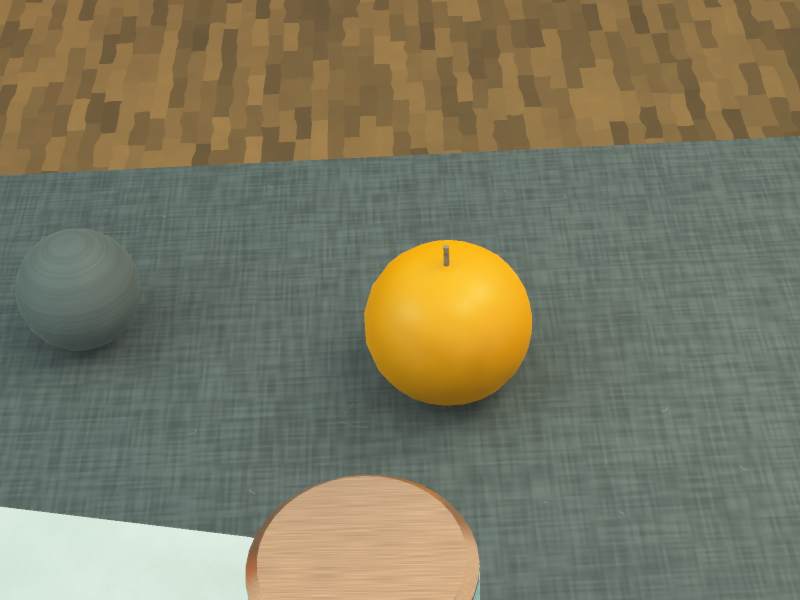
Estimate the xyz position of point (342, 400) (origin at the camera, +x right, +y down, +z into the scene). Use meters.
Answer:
(-0.026, 0.045, 0.658)

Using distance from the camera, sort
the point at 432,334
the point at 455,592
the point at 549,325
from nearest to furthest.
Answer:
the point at 455,592 < the point at 432,334 < the point at 549,325

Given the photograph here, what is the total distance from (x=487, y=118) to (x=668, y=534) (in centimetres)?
178.8

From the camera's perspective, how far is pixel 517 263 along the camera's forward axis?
2.369 feet

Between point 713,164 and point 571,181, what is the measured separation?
7.7 centimetres

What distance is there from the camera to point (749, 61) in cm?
243.0

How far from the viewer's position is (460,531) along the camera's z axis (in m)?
0.463

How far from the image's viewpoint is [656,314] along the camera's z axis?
0.691 metres

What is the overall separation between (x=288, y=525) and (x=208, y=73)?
207.1 centimetres

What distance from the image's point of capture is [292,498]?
0.478 meters

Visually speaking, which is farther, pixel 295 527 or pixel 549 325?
pixel 549 325

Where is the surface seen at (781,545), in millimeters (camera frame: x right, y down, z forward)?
(154, 99, 590)

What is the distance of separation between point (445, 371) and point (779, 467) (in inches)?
5.83

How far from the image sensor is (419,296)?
24.11 inches

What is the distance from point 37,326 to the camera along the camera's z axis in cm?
66.1

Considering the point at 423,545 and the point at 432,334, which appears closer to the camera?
the point at 423,545

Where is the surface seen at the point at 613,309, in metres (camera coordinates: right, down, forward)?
(0.102, 0.005, 0.695)

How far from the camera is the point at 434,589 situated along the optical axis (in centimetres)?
44.7

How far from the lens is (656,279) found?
0.709 metres

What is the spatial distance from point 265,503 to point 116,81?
1.946m

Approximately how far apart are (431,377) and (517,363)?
40mm

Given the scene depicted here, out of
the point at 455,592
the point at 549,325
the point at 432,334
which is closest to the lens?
the point at 455,592
